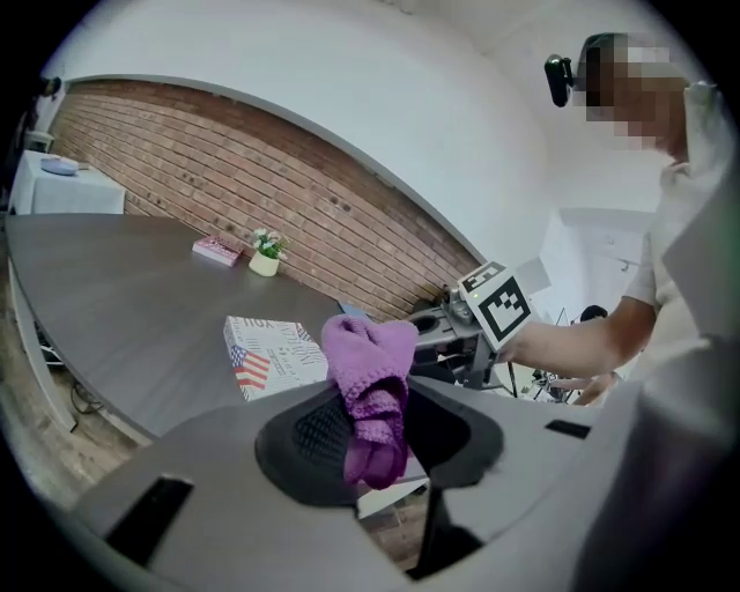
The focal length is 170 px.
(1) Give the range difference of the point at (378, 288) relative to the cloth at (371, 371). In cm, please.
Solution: Around 88.9 centimeters
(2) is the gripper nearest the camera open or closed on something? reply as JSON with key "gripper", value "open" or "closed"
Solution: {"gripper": "closed"}
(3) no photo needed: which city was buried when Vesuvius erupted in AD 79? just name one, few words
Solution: Pompeii
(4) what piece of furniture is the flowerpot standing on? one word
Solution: table
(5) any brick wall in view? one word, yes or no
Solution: yes
